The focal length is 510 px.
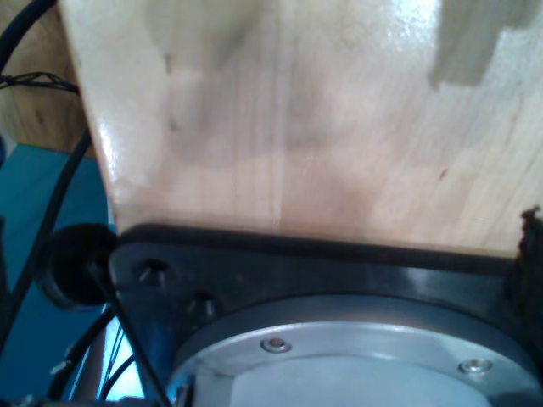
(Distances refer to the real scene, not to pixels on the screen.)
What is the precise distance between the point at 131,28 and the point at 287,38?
0.03m

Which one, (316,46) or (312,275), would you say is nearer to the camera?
(316,46)

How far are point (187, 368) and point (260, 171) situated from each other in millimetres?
67

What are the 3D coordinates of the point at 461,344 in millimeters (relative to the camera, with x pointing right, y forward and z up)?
(49, 133, -35)

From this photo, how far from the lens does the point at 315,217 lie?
12.7 centimetres

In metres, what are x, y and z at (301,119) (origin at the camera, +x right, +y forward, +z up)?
(0.007, 0.107, 0.018)

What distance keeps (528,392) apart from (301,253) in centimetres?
7.9

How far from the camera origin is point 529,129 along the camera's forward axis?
0.10m

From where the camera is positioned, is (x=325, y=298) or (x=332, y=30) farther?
(x=325, y=298)

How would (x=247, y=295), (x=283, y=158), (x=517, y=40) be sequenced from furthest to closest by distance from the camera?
(x=247, y=295)
(x=283, y=158)
(x=517, y=40)

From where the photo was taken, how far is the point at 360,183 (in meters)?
0.12

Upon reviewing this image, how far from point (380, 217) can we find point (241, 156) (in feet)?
0.12

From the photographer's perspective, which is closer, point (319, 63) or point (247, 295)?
point (319, 63)

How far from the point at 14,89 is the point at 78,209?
30.9cm

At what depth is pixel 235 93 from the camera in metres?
0.10

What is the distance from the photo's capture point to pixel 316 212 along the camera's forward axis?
0.412 ft

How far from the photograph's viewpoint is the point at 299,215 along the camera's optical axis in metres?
0.13

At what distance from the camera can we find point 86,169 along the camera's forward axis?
1243 millimetres

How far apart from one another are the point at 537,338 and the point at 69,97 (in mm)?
1220

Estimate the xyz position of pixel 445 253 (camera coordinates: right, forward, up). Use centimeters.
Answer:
(4.4, 13.1, -1.2)

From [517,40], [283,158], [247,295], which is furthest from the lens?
[247,295]

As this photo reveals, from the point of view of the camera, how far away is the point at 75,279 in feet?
0.48

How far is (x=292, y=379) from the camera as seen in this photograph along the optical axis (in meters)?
0.14
